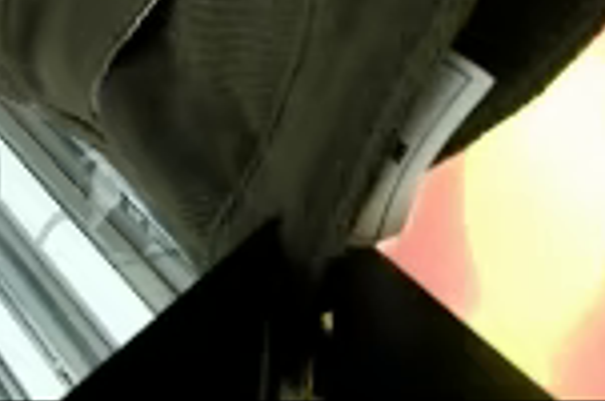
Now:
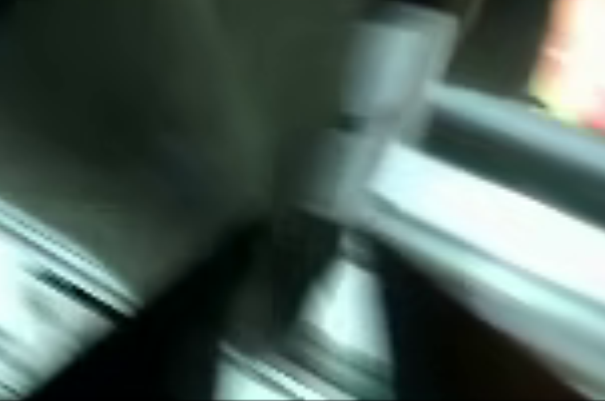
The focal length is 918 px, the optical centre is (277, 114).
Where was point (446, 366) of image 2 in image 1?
on the gripper
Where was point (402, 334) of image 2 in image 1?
on the gripper
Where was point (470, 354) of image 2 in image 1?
on the gripper
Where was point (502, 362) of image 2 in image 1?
on the gripper
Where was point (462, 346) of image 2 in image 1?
on the gripper
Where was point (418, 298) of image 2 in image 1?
on the gripper
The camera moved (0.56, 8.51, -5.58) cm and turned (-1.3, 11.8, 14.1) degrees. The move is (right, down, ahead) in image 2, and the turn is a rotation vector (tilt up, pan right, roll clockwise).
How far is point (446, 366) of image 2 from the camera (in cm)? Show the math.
Match in image 1: it moves with the camera, so can't triangulate
Estimated depth ≈ 10.9 cm
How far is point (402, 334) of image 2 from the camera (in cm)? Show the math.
Match in image 1: it moves with the camera, so can't triangulate
Estimated depth ≈ 12.0 cm
